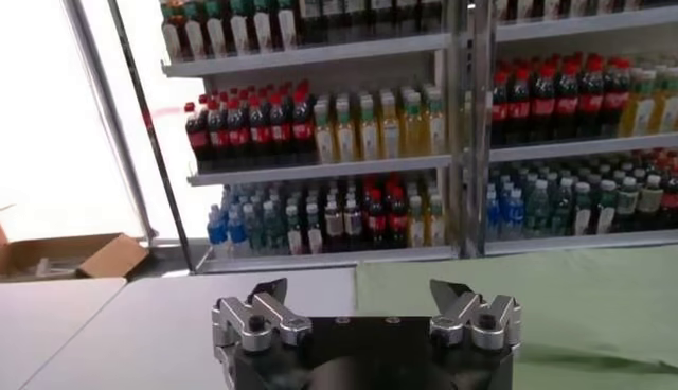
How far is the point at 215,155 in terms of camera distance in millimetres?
1178

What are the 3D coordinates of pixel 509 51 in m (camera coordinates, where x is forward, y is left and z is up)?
(1.290, -0.632, 0.554)

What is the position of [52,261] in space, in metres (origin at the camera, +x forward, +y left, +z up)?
(1.996, 1.655, -0.349)

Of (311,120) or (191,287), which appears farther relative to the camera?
(311,120)

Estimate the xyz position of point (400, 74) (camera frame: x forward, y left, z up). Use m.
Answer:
(1.343, -0.238, 0.484)

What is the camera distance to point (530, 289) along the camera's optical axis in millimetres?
400

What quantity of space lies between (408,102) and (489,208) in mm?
450

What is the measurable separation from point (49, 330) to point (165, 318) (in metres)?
0.145

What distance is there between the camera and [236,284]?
1.538ft

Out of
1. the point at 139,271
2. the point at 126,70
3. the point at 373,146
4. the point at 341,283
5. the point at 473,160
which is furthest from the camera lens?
the point at 139,271

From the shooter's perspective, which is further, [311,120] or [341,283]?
[311,120]

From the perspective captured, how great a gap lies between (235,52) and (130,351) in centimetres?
94.7

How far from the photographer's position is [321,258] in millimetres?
1247

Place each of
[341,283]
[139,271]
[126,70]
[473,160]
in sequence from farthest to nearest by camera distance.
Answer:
[139,271], [126,70], [473,160], [341,283]

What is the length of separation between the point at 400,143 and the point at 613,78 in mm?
653

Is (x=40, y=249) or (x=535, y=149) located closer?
(x=535, y=149)

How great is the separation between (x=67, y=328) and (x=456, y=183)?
1.037m

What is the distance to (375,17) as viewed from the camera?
3.362ft

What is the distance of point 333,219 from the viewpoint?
47.85 inches

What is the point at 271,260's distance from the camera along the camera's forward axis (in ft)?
4.119

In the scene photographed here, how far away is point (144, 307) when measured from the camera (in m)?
0.443

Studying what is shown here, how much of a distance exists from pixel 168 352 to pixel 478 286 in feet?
1.167

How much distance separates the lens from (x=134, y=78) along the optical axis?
0.988 meters
